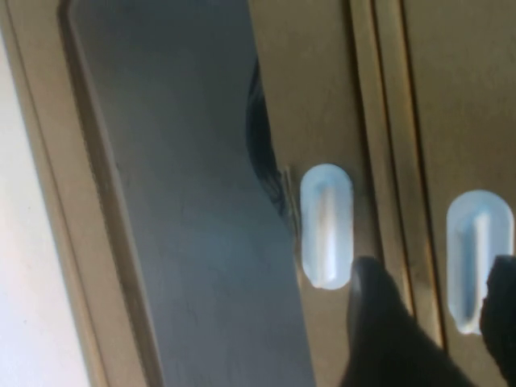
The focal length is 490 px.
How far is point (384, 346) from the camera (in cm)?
7.5
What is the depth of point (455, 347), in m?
0.135
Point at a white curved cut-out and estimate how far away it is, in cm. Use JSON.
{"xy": [479, 219], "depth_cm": 12.0}
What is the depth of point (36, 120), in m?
0.201
